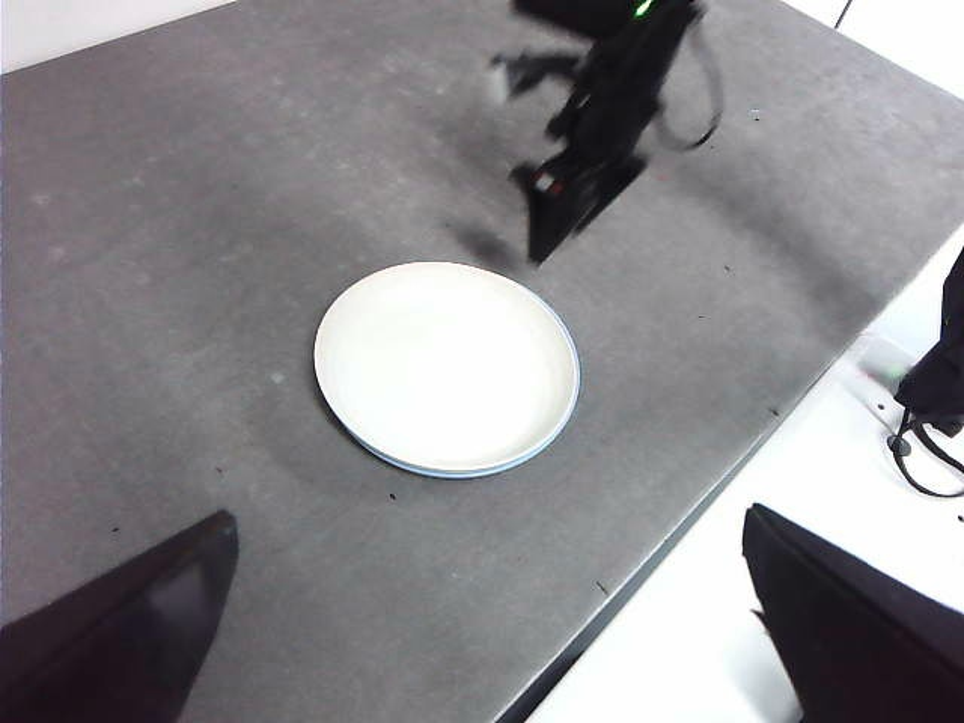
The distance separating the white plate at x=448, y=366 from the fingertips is 17.2 inches.
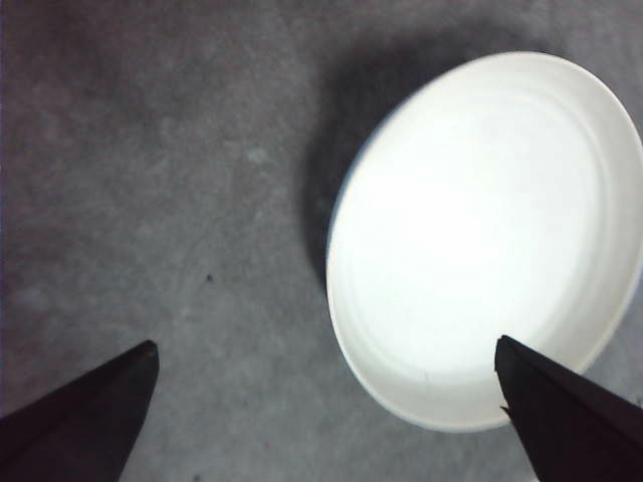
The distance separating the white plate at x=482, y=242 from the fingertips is 6.8 inches.
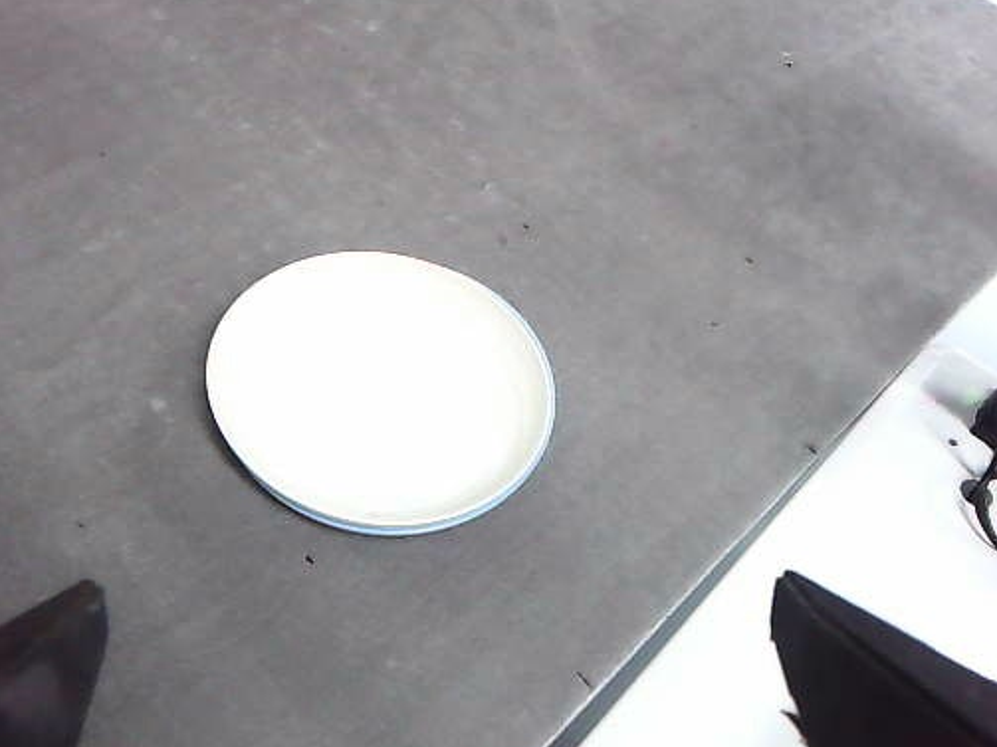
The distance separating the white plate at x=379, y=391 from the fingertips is 17.2 inches.
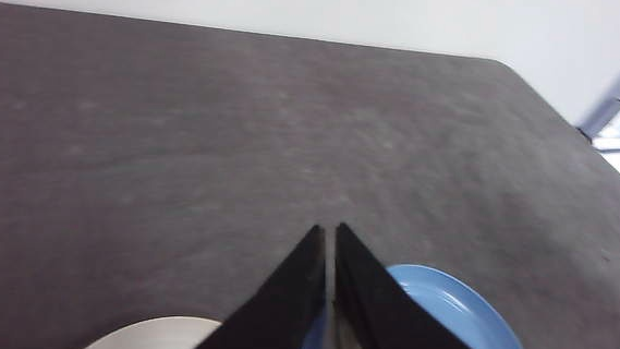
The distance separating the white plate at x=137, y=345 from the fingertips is 13.1 inches.
